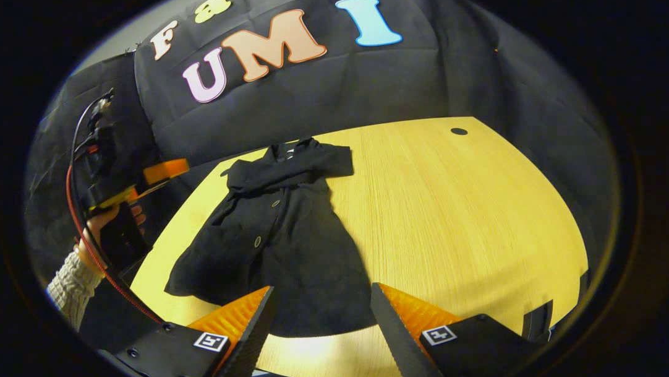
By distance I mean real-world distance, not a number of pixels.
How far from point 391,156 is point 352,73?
0.407 meters

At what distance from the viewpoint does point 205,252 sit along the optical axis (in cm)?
31.7

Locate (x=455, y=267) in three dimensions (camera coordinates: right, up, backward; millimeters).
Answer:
(162, -107, -212)

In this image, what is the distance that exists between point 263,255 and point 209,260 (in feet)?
0.381

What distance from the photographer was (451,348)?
0.046m

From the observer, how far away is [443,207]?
12.06 inches

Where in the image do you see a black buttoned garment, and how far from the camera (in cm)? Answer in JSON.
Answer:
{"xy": [282, 243], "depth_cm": 30.9}

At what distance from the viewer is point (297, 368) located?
13.7 centimetres

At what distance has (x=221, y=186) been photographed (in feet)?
1.963

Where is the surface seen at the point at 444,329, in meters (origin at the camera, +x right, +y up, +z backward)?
(0.054, -0.069, -0.061)

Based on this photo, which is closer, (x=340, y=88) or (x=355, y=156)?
(x=355, y=156)

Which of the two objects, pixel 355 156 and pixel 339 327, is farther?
pixel 355 156

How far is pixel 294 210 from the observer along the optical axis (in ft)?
1.222

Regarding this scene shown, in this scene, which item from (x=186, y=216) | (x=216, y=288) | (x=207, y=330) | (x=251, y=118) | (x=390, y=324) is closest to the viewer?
(x=207, y=330)

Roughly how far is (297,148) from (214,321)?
1.818ft

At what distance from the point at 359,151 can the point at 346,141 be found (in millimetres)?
110

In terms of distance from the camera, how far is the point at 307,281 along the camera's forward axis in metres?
0.243

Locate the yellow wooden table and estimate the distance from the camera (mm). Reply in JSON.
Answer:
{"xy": [449, 225], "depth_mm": 273}

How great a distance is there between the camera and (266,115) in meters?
0.776
